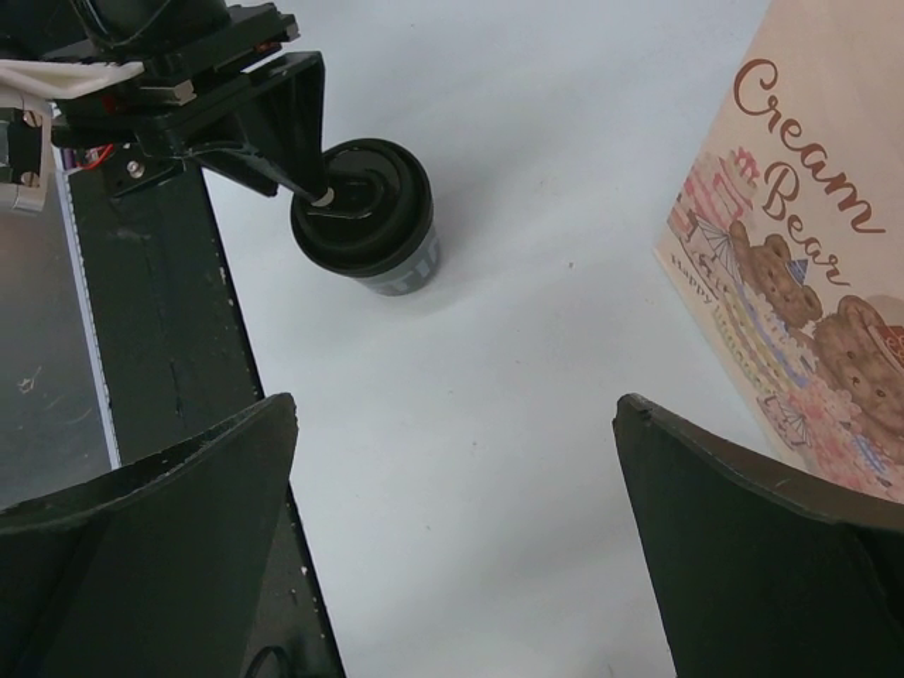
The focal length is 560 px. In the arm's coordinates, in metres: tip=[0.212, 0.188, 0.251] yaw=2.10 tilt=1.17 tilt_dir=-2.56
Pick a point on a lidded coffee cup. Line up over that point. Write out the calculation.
Lidded coffee cup: pixel (365, 212)
Where the gripper would land: (507, 460)
Error right in the picture ≈ -0.071 m
Error up in the picture ≈ 0.134 m
Picture right, in the arm's axes = (cos(yaw), sin(yaw)) = (cos(2.10), sin(2.10)) = (-0.505, 0.863)
Picture up, in the arm's axes = (-sin(yaw), cos(yaw)) = (-0.863, -0.505)
Move = error right * picture right + error up * picture up = -0.071 * (-0.505, 0.863) + 0.134 * (-0.863, -0.505) = (-0.080, -0.129) m
Goal = tip + move = (0.212, 0.188) + (-0.080, -0.129) = (0.132, 0.059) m
Distance to move = sqrt((-0.080)^2 + (-0.129)^2) = 0.152 m
Lined up before moving (within 0.02 m)? 0.152 >= 0.02, so no
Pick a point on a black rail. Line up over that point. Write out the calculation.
Black rail: pixel (156, 353)
Where the gripper would land: (507, 460)
Error right in the picture ≈ -0.274 m
Error up in the picture ≈ 0.087 m
Picture right, in the arm's axes = (cos(yaw), sin(yaw)) = (cos(2.10), sin(2.10)) = (-0.505, 0.863)
Picture up, in the arm's axes = (-sin(yaw), cos(yaw)) = (-0.863, -0.505)
Move = error right * picture right + error up * picture up = -0.274 * (-0.505, 0.863) + 0.087 * (-0.863, -0.505) = (0.063, -0.280) m
Goal = tip + move = (0.212, 0.188) + (0.063, -0.280) = (0.275, -0.092) m
Distance to move = sqrt(0.063^2 + (-0.280)^2) = 0.287 m
Lined up before moving (within 0.02 m)? 0.287 >= 0.02, so no
